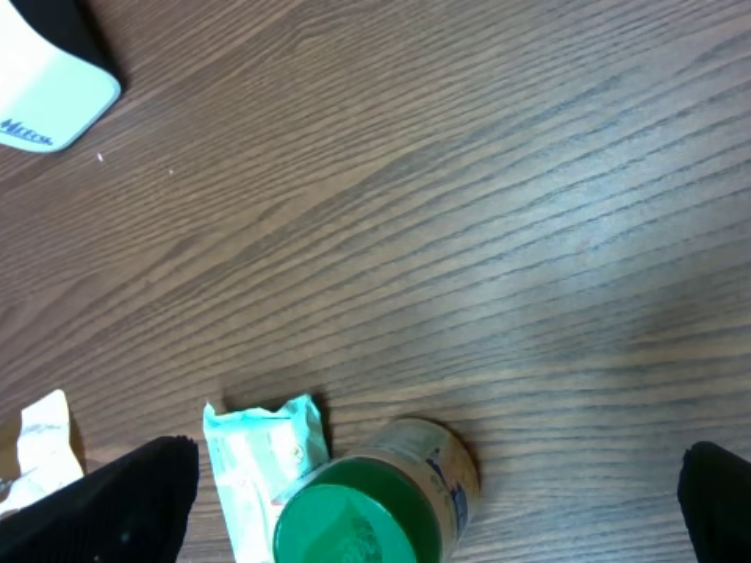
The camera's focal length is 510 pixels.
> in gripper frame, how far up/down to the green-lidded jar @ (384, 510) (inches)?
down 3.3 inches
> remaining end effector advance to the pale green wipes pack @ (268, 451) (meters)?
around 0.136 meters
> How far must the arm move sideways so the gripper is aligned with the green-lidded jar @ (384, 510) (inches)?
left 0.8 inches
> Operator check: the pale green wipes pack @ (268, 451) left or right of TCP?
left
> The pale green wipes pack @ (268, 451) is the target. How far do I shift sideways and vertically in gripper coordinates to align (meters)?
left 0.093 meters, down 0.125 meters
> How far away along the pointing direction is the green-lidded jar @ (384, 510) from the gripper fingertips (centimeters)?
around 6.2 centimeters
